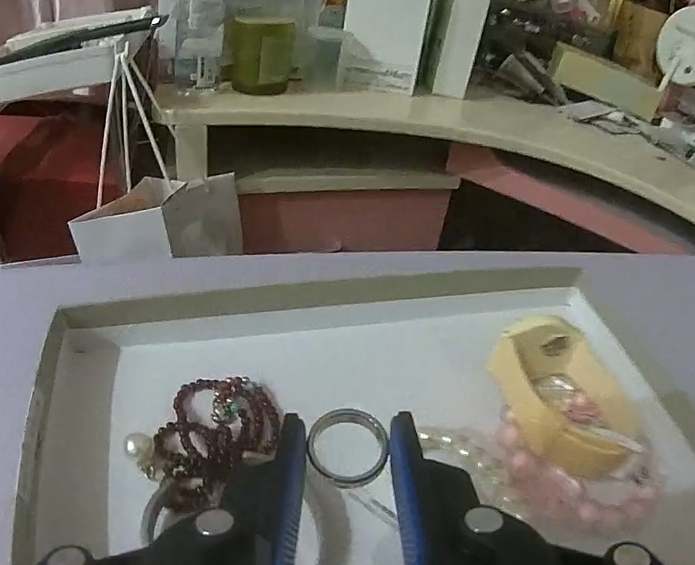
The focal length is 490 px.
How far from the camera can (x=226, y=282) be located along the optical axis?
0.898 feet

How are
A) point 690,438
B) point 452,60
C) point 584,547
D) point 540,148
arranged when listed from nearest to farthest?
point 584,547 < point 690,438 < point 540,148 < point 452,60

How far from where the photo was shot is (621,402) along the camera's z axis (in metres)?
0.190

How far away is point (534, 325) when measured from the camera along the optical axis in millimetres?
215

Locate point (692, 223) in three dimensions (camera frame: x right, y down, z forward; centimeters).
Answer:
(50.9, -9.4, 59.3)

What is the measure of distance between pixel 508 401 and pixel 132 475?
16.4 cm

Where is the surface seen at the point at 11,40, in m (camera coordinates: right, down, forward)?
(-0.467, -0.346, 0.505)

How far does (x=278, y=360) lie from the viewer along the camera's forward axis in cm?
23.0

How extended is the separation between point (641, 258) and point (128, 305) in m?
0.382

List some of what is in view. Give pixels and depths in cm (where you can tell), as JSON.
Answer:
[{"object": "white tray", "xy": [74, 322], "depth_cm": 20.9}, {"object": "yellow strap", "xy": [569, 406]}, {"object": "dark red bead bracelet", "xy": [210, 418]}, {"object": "cluttered beige desk", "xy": [429, 124], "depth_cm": 57.7}, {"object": "small dark metal ring", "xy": [348, 448]}]

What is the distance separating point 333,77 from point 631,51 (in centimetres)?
68.8

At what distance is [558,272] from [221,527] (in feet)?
0.846

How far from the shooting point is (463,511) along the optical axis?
0.268 feet

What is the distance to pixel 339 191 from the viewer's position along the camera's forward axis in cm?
63.6

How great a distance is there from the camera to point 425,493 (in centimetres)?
8.6

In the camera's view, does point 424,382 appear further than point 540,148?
No

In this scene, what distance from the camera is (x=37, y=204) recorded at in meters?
0.495

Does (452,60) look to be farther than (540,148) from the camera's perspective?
Yes
